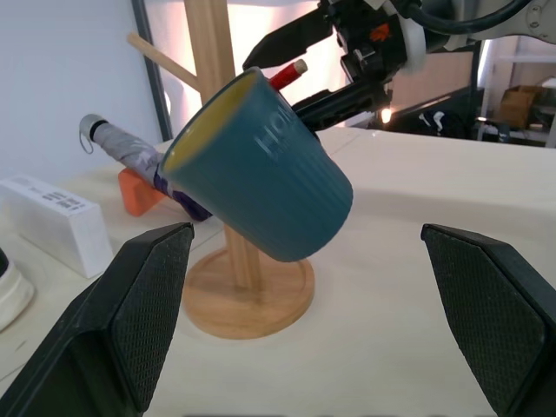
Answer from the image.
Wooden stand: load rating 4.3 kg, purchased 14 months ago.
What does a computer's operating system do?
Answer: It manages the hardware and lets other programs run on the computer.
More than 0.86m between the camera and the folded purple umbrella near <143, 166>? Reply YES or NO.
Answer: NO
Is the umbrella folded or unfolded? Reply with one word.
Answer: Folded
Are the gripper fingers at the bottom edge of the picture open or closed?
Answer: They are open, with a wide gap between them.
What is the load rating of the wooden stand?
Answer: 4.3 kg
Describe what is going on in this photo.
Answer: A tilted teal mug with a yellow inside is held up in front of a wooden stand on a pale tabletop, with another robot arm's gripper reaching in beside it. A folded umbrella, a white box and an orange object sit to the left. Two dark gripper fingers frame the bottom of the view.
